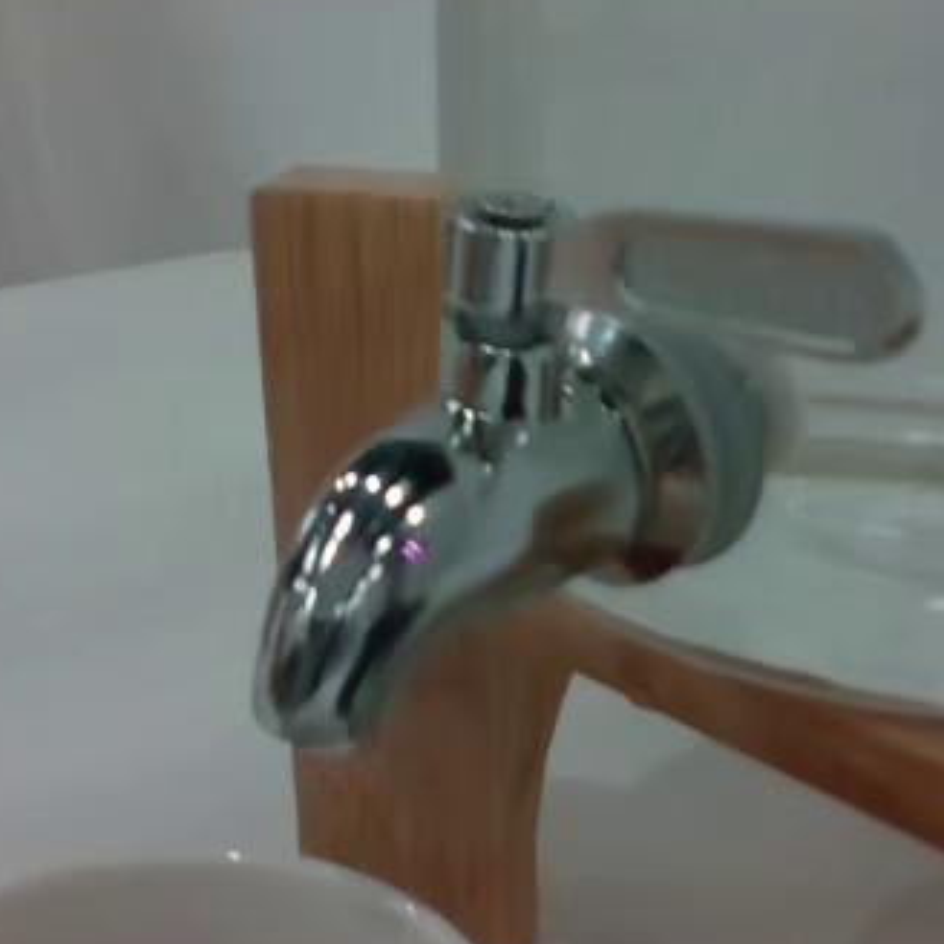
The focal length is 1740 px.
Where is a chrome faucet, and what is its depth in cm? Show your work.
Location: (591, 438)
Endpoints: (280, 736), (726, 222)
Span in pixels = √((726 − 280)² + (736 − 222)²) = 681 px
True span ≈ 7.0 cm
Depth = focal length × true span / span in pixels = 1740 × 7.0 / 681 = 17.9 cm
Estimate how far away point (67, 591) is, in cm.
46.0
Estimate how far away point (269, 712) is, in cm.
18.6
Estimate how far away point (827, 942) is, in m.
0.334
